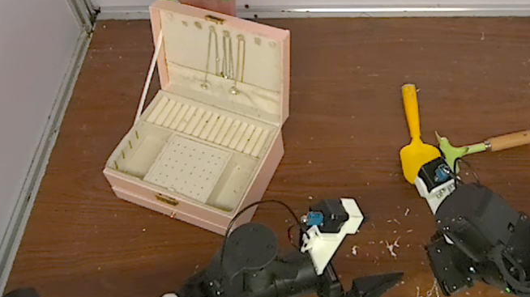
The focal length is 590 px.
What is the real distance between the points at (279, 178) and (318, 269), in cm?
30.3
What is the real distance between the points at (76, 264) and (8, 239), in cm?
16.3
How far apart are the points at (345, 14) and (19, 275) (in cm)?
74.6
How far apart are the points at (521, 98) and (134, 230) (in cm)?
71.6
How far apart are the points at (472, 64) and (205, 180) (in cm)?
56.1
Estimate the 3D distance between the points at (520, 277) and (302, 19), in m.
0.78
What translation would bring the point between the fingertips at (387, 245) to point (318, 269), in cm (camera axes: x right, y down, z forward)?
-8.9, 1.1, -5.9
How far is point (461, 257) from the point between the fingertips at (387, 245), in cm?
12.8
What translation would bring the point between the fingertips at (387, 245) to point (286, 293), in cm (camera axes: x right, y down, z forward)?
-12.6, 3.4, -7.1
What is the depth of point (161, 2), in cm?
93.2
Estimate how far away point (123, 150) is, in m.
0.94
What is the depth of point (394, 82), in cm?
110.5
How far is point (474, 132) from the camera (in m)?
1.04
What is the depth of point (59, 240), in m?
0.93
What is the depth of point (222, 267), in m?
0.62
